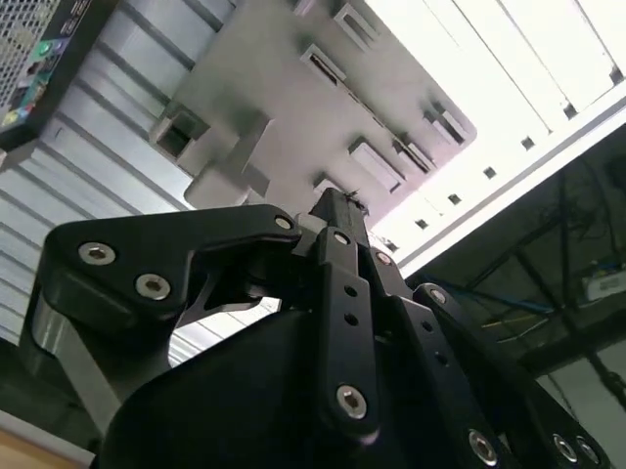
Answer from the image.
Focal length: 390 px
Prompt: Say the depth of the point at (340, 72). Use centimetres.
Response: 29.5 centimetres

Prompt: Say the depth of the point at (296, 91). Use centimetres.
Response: 32.2 centimetres

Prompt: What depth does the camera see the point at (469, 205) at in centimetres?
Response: 38.1 centimetres

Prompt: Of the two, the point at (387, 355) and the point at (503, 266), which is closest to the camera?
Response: the point at (387, 355)

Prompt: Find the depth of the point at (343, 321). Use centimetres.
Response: 8.0 centimetres

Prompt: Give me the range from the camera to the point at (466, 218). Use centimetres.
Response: 38.9 centimetres

